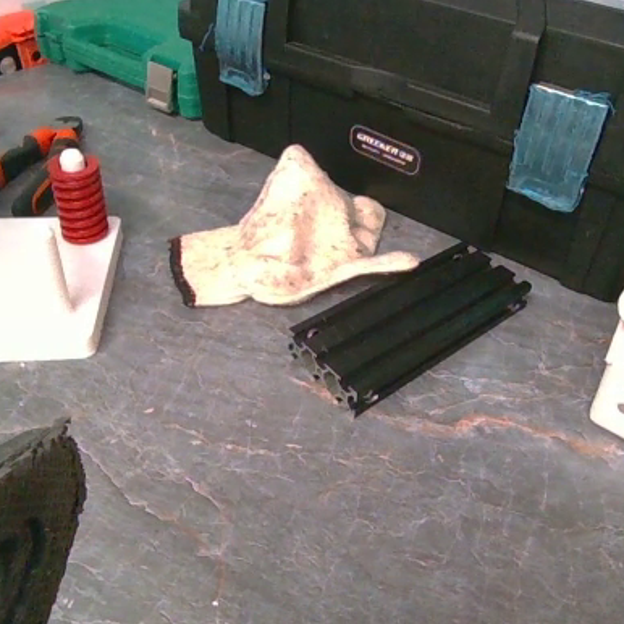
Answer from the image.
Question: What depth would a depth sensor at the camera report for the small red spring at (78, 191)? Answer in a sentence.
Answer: The small red spring at (78, 191) lies at roughly 37.6 cm from the camera.

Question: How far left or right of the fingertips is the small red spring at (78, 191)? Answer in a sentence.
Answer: The horizontal offset in the image from the tool tip to the small red spring at (78, 191) is 17.3 cm to the left.

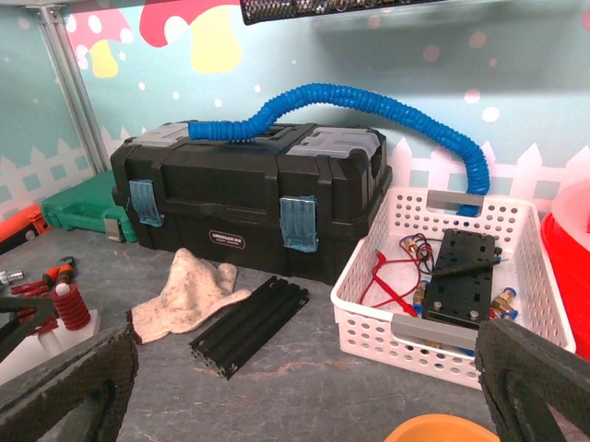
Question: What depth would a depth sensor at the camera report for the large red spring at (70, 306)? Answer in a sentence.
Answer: The large red spring at (70, 306) lies at roughly 39.9 cm from the camera.

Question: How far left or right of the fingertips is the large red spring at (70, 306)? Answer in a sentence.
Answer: The horizontal offset in the image from the tool tip to the large red spring at (70, 306) is 25.5 cm to the left.

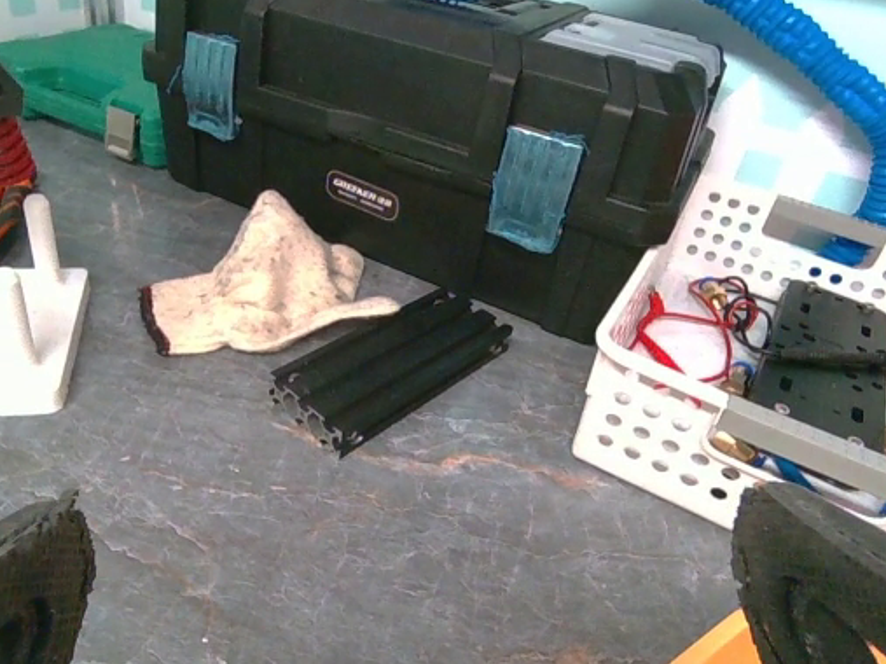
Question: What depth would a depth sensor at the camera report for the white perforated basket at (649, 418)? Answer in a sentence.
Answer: The white perforated basket lies at roughly 32.6 cm from the camera.

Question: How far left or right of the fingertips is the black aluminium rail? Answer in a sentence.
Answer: The horizontal offset in the image from the tool tip to the black aluminium rail is 2.6 cm to the left.

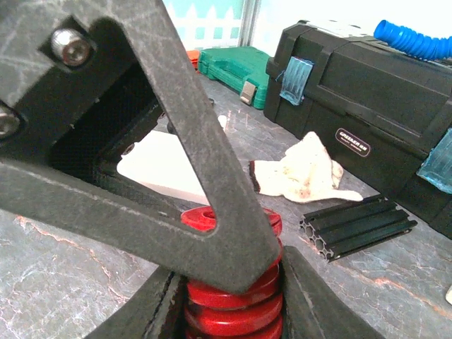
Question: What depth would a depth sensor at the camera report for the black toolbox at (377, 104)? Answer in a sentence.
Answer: The black toolbox lies at roughly 37.6 cm from the camera.

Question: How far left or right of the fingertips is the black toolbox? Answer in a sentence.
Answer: The horizontal offset in the image from the tool tip to the black toolbox is 20.5 cm to the right.

